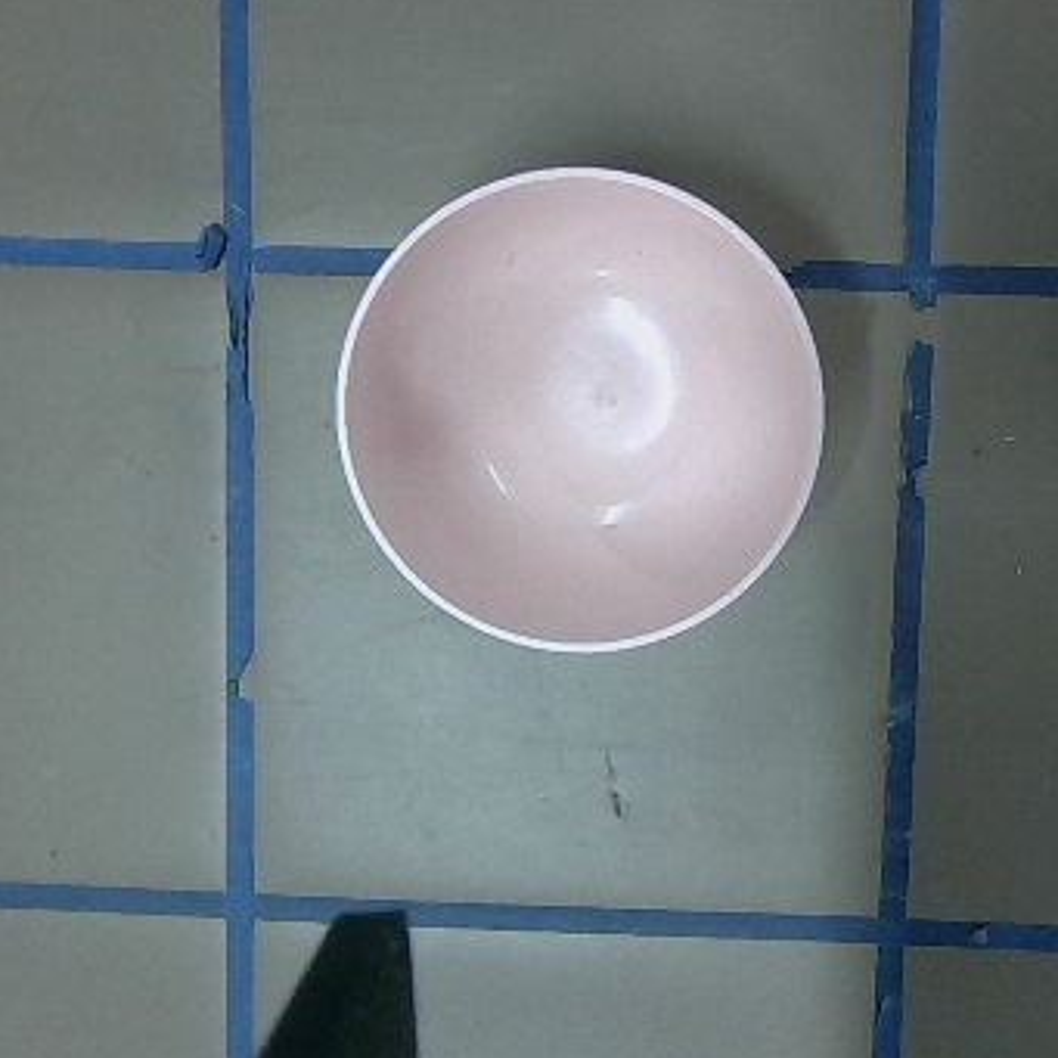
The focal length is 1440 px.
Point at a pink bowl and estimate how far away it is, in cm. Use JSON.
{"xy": [581, 407], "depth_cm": 50.1}
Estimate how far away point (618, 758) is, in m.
0.522
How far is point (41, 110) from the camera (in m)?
0.502
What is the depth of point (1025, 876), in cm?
52.3
